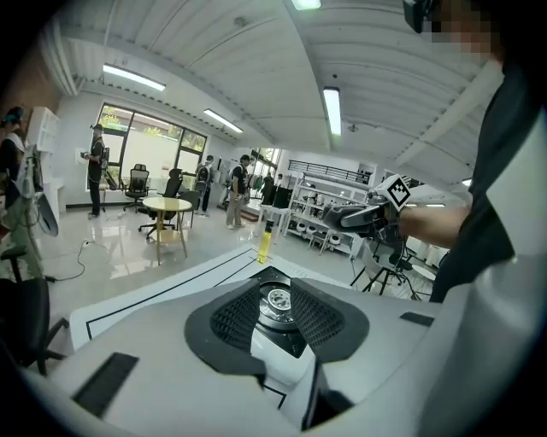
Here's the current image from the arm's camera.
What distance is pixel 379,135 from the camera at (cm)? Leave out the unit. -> 220.4
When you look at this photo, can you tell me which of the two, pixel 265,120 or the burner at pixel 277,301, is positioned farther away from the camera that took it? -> pixel 265,120
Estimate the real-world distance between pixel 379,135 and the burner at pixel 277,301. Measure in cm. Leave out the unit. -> 371.9
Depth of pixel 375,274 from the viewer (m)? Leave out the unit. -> 1.487
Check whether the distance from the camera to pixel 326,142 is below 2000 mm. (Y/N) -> N.
